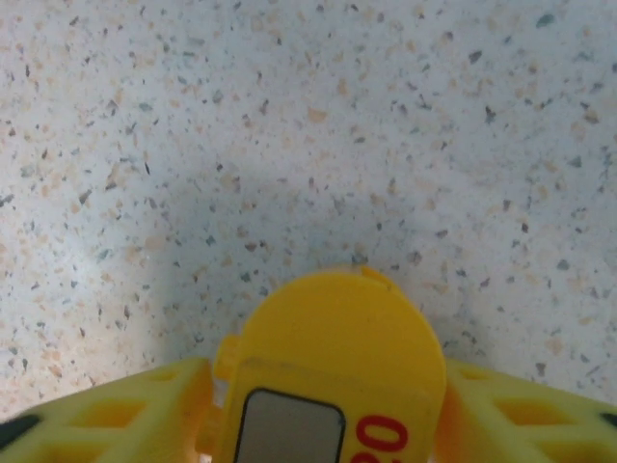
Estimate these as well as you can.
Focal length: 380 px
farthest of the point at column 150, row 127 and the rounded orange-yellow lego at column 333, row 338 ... The point at column 150, row 127
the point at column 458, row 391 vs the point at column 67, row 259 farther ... The point at column 67, row 259
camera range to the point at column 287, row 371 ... 69 millimetres
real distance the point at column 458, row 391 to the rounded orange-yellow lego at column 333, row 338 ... 28 millimetres
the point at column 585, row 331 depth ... 92 millimetres
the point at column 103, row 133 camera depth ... 108 millimetres
